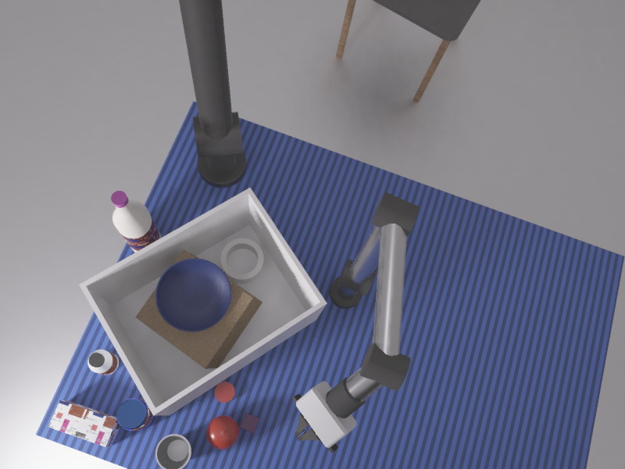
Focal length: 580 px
Is the surface at (566,198) nearer to the camera than the bottle at (103,362), or the other way round?
bottle at (103,362)
does the surface at (477,86) sit closer to the lens than the block at (249,423) does
Reply YES or NO.
NO.
Which is at a greater distance from the camera, the surface at (607,184) or the surface at (573,392)?
surface at (607,184)
Depth of the surface at (196,230) minus depth of the surface at (367,366) (feet)?
1.1
Q: distance between the cup at (173,452) and the block at (249,423) (feet)?
0.6
What's the distance from my viewpoint to the cup at (173,452) (feet)?
4.2
Estimate the distance from the camera to the surface at (132,297). Answer in feet.
4.5
